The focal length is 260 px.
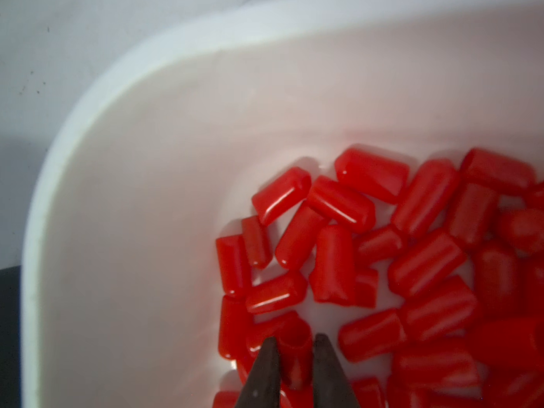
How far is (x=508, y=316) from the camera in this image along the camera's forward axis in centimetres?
6.8

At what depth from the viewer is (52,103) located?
163 mm

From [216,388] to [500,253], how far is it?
0.117 metres

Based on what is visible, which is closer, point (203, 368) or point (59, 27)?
point (203, 368)

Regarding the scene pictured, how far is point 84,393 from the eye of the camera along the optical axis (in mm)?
71

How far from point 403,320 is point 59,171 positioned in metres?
0.098

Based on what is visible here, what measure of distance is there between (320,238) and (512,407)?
0.228 feet

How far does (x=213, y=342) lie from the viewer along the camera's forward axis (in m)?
0.113

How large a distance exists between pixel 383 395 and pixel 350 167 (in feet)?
0.249

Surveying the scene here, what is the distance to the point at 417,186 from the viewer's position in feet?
0.255

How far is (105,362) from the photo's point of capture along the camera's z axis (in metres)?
0.075

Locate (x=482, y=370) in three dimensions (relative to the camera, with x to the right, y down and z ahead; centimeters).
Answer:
(6.6, 4.8, 7.7)

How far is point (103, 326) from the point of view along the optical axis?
73 millimetres

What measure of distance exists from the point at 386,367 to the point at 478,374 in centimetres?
2.7

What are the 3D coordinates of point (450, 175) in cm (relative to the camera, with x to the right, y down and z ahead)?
(5.4, -0.8, 7.4)

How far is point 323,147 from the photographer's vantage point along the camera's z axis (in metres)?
0.091

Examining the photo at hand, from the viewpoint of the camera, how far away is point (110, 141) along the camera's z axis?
0.057 m

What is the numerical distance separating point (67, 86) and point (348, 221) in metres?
0.172

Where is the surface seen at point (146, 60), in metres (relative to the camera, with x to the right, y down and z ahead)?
(-0.021, -0.023, 0.046)

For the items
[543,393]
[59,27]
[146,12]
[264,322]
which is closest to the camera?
[543,393]

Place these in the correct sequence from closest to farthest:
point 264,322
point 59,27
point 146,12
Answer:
point 264,322
point 146,12
point 59,27

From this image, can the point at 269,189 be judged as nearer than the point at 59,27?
Yes

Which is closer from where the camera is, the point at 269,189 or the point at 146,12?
the point at 269,189
